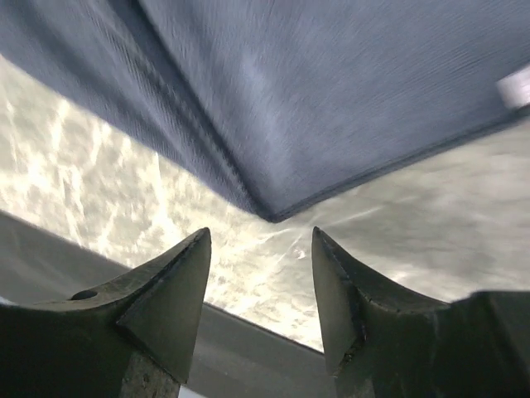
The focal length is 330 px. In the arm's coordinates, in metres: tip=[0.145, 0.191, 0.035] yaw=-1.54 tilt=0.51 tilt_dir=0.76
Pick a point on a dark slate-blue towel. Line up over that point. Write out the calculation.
Dark slate-blue towel: at (287, 103)
Where the gripper would land: (281, 206)
Error right in the image ≈ 0.002 m
Error up in the image ≈ 0.055 m
Image right, in the arm's axes = (cos(yaw), sin(yaw)) = (cos(-1.54), sin(-1.54)) = (0.031, -1.000)
Image up, in the arm's axes = (-sin(yaw), cos(yaw)) = (1.000, 0.031)
Move = error right × image right + error up × image up = 0.002 × (0.031, -1.000) + 0.055 × (1.000, 0.031) = (0.055, 0.000) m
Goal = tip + move = (0.145, 0.191) + (0.055, 0.000) = (0.200, 0.191) m
Distance to move = √(0.055² + 0.000²) = 0.055 m
Already lined up (within 0.02 m)? 0.055 ≥ 0.02, so no
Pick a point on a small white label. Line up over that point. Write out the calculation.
Small white label: at (514, 87)
Where the gripper would land: (281, 206)
Error right in the image ≈ 0.087 m
Error up in the image ≈ 0.066 m
Image right, in the arm's axes = (cos(yaw), sin(yaw)) = (cos(-1.54), sin(-1.54)) = (0.031, -1.000)
Image up, in the arm's axes = (-sin(yaw), cos(yaw)) = (1.000, 0.031)
Move = error right × image right + error up × image up = 0.087 × (0.031, -1.000) + 0.066 × (1.000, 0.031) = (0.069, -0.085) m
Goal = tip + move = (0.145, 0.191) + (0.069, -0.085) = (0.214, 0.106) m
Distance to move = √(0.069² + (-0.085)²) = 0.109 m
Already lined up (within 0.02 m)? 0.109 ≥ 0.02, so no
